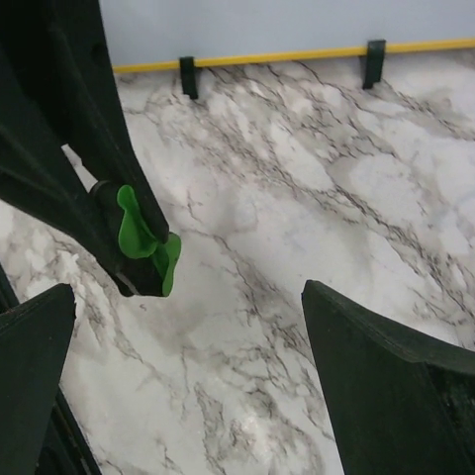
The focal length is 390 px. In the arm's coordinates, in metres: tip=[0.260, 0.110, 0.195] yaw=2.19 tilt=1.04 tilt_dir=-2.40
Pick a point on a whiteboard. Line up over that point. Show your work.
Whiteboard: pixel (148, 32)
Where the gripper would land: (245, 295)
Offset right in the image: about -0.068 m
Offset up in the image: about 0.224 m
Image right, in the arm's axes = (cos(yaw), sin(yaw)) = (cos(2.19), sin(2.19)) = (-0.580, 0.814)
Image up, in the arm's axes = (-sin(yaw), cos(yaw)) = (-0.814, -0.580)
Move = offset right * image right + offset up * image up = -0.068 * (-0.580, 0.814) + 0.224 * (-0.814, -0.580) = (-0.143, -0.185) m
Target = tip + move = (0.260, 0.110) + (-0.143, -0.185) = (0.117, -0.075) m
Distance to move = sqrt((-0.143)^2 + (-0.185)^2) = 0.234 m
Lined up already (within 0.02 m)? 0.234 >= 0.02, so no
